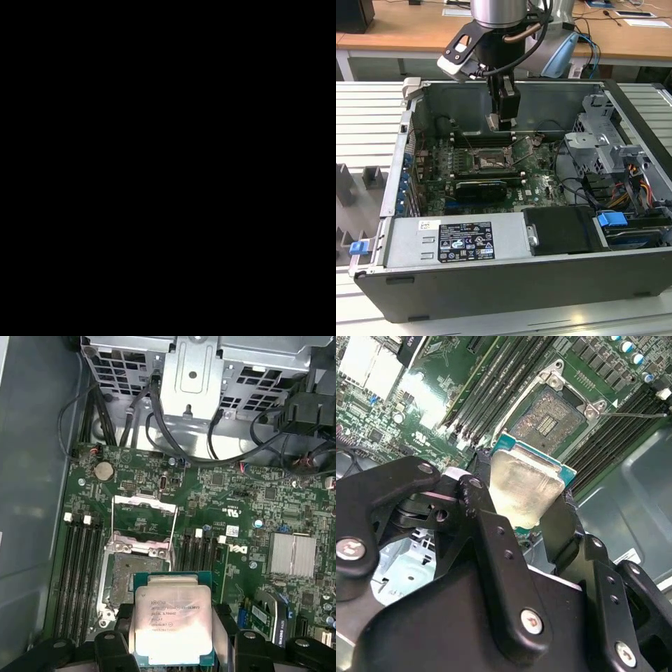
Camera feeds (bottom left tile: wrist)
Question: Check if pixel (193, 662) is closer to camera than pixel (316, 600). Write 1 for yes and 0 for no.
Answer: 1

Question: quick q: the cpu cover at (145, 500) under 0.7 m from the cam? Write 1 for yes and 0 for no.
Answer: 1

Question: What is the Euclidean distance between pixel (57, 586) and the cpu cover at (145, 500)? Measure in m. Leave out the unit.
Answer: 0.132

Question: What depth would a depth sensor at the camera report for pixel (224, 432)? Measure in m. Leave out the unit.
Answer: 0.321

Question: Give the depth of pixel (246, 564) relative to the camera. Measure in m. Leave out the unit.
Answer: 0.296

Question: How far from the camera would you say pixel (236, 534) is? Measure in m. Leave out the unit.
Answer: 0.298

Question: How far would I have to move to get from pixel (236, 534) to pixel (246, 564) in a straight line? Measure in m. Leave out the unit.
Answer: 0.033

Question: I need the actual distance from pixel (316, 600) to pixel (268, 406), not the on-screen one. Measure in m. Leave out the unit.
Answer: 0.212

